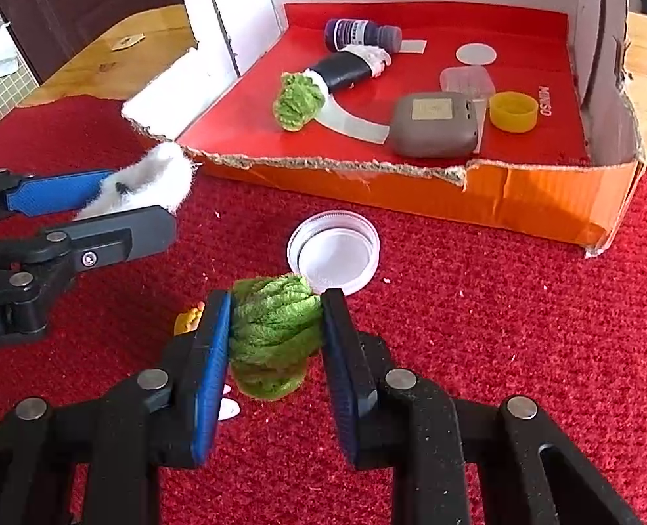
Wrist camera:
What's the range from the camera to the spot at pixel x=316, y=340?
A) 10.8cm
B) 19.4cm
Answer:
A
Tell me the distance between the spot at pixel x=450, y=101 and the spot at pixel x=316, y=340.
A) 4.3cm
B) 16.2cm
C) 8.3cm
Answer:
B
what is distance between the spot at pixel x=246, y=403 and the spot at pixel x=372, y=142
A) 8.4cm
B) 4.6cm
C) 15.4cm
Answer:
C
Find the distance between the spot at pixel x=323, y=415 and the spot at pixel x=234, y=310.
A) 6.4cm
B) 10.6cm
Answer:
A
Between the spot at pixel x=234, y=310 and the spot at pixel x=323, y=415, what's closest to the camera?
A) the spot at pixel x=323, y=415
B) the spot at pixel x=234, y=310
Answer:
B
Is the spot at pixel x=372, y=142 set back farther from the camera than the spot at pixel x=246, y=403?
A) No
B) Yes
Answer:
B
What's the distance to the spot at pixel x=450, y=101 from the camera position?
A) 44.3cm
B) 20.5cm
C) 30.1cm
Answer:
B
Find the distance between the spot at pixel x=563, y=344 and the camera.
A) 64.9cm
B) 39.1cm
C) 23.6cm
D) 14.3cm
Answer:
D
